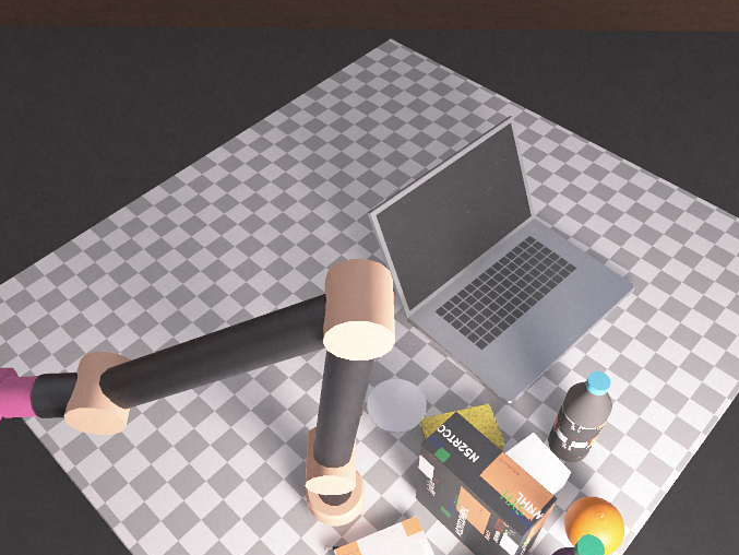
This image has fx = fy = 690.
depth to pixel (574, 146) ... 1.52 m.
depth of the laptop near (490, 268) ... 1.30 m.
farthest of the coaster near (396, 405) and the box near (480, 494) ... The coaster.
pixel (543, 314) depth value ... 1.23 m.
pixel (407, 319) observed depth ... 1.23 m.
